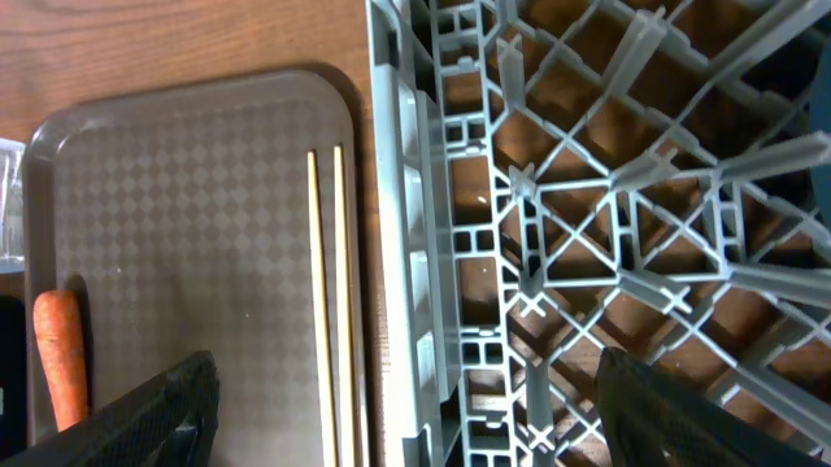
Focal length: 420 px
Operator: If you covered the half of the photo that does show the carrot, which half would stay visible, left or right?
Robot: right
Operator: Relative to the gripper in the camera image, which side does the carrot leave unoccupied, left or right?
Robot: right
